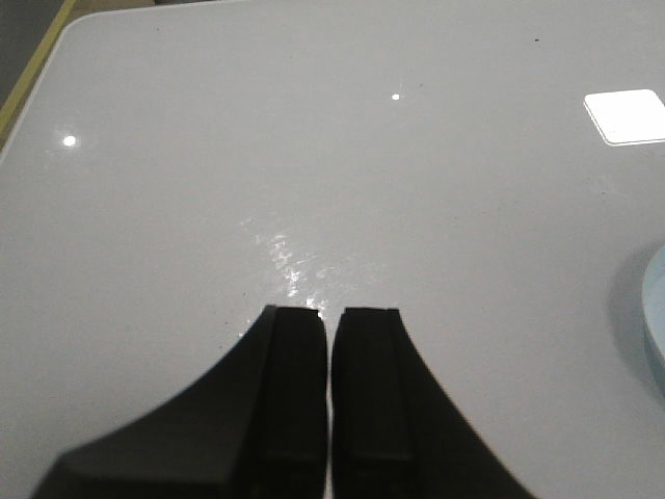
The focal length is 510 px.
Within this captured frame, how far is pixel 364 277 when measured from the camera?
1.402 ft

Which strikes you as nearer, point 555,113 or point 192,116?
point 555,113

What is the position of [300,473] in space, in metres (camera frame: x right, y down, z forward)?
(-0.005, 0.034, 0.071)

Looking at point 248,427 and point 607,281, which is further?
point 607,281

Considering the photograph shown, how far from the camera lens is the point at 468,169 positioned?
495mm

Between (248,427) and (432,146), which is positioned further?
(432,146)

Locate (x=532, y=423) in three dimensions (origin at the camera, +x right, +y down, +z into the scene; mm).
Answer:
(133, 132, 344)

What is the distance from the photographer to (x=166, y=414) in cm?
7.3

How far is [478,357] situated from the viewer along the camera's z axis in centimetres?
37.5

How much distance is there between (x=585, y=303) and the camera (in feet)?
1.299

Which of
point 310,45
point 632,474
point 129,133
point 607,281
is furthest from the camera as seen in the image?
point 310,45

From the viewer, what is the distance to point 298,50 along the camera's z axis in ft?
2.135

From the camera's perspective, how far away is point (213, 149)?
54.6 cm

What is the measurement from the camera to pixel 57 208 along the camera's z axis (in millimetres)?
509

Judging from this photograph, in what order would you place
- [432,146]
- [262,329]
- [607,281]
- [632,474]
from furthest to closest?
[432,146], [607,281], [632,474], [262,329]

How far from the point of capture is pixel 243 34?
0.684m

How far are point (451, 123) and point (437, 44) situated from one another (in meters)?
0.148

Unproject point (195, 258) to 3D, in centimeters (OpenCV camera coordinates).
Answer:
(-12.3, 2.8, 45.4)

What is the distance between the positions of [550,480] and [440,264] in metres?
0.173

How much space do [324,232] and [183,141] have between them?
0.681 feet

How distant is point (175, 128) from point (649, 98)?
20.10 inches

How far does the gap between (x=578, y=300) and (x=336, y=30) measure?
1.500 ft

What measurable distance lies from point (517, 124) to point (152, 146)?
0.390 metres
